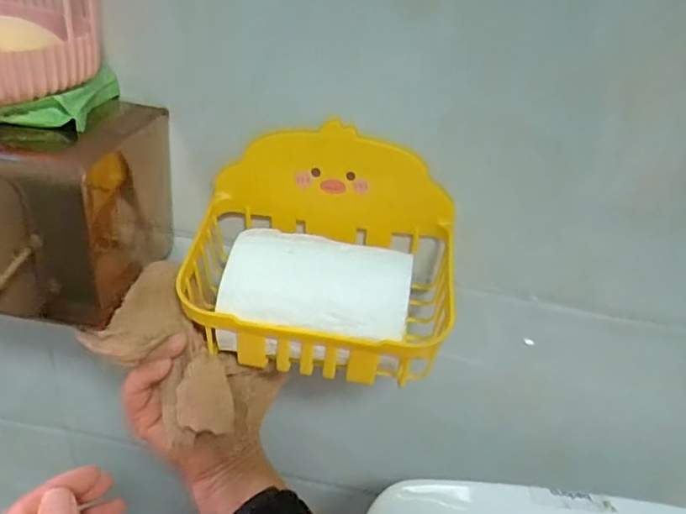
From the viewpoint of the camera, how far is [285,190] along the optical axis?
419mm

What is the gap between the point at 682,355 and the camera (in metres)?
0.469

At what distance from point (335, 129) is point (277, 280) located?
0.378 ft

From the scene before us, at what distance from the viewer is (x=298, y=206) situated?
42.7 centimetres

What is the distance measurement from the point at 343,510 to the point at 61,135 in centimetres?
50.1

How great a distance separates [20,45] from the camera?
0.984 ft

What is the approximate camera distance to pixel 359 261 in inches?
14.52

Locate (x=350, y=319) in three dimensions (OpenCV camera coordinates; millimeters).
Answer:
(5, 40, 352)

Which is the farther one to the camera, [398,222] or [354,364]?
[398,222]

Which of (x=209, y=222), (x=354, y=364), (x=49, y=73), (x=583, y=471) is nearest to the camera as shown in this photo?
(x=49, y=73)

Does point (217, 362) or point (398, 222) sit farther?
point (398, 222)

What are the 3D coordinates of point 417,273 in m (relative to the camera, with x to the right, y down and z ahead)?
(0.061, 0.013, 0.452)

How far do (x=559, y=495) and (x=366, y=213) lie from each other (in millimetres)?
289

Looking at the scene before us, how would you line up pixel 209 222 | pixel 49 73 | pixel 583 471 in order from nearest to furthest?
pixel 49 73, pixel 209 222, pixel 583 471

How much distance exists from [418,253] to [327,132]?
0.124 meters

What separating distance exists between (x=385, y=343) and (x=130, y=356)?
6.64 inches

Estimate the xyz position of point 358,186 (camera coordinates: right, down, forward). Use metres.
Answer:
(0.011, -0.052, 0.406)

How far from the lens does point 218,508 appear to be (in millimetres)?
382

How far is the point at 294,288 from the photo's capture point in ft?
1.186

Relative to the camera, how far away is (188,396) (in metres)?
0.370

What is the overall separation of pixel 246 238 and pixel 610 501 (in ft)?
1.212

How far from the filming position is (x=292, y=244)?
0.374 meters

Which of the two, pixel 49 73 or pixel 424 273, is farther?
pixel 424 273
